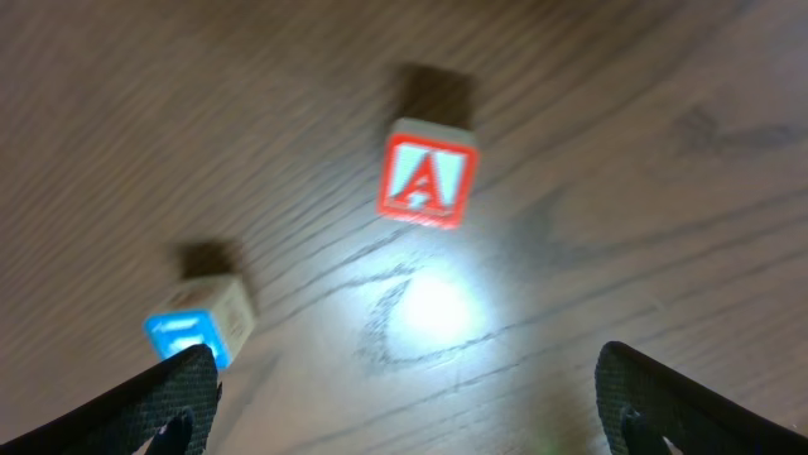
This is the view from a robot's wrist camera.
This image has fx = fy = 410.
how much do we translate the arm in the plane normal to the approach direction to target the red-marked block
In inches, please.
0.4 inches to the right / 1.4 inches up
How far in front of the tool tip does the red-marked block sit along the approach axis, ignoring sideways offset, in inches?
2.4 inches
